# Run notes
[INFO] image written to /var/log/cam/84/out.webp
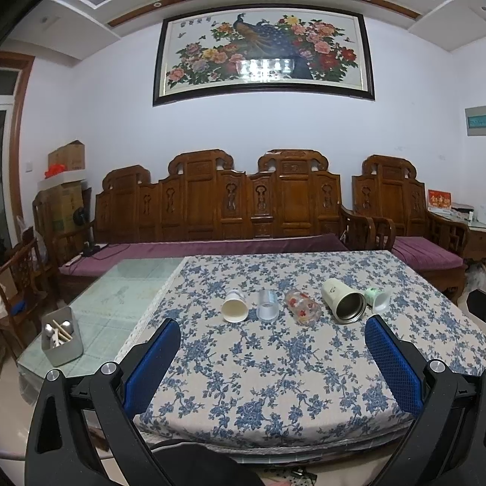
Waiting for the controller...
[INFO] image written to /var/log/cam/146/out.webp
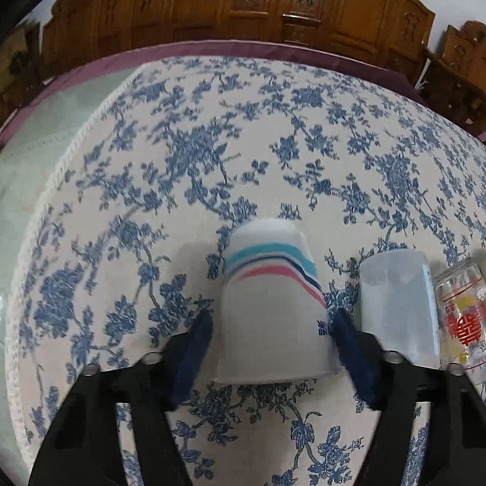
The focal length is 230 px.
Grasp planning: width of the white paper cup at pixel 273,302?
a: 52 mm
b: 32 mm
a
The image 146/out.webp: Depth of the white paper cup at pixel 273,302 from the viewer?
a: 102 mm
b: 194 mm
a
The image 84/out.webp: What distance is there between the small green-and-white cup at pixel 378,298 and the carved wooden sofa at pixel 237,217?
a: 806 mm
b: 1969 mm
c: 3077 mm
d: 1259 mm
d
